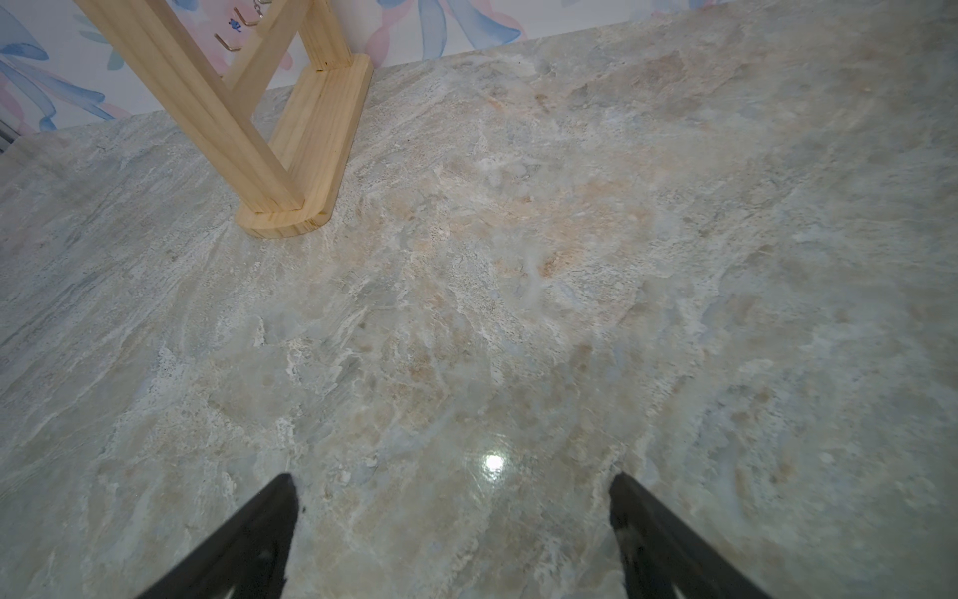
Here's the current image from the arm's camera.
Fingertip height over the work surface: 9.5 cm
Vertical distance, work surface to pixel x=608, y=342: 0.0 cm
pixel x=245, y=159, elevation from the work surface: 6.0 cm
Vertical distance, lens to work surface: 20.2 cm
